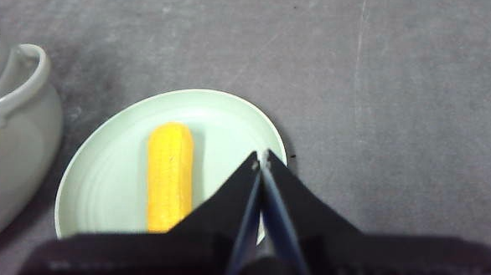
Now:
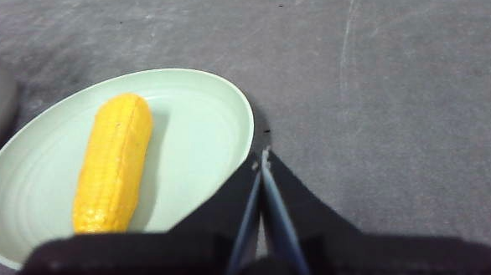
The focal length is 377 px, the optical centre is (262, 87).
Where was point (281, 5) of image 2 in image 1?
[295, 6]
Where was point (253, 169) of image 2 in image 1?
on the gripper
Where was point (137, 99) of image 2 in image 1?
[182, 129]
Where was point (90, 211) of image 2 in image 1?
hidden
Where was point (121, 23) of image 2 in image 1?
[139, 16]
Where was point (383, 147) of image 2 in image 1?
[392, 179]
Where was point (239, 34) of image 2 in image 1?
[258, 41]
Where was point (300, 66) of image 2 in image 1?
[318, 85]
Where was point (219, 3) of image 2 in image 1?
out of view
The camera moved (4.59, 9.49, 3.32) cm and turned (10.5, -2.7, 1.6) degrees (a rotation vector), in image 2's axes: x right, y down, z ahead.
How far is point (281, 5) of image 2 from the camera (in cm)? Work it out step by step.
In image 1: (295, 6)
Lens distortion: small
Without the rotation = (295, 6) rotated by (-10.5, 2.7, -1.6) degrees = (311, 75)
Disparity in y = 75 - 5 = 70 px
Pixels from centre = 75 - 87 = -12 px
Depth = (focal length · move down - pixels from centre · move ahead) / disparity = (377 · 9.49 - (-12) · 3.32) / 70 = (3577.73 - (-39.84)) / 70 = 3617.57 / 70 = 51.7 cm
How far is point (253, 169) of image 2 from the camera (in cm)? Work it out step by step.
In image 1: it moves with the camera, so can't triangulate
Depth ≈ 11.2 cm
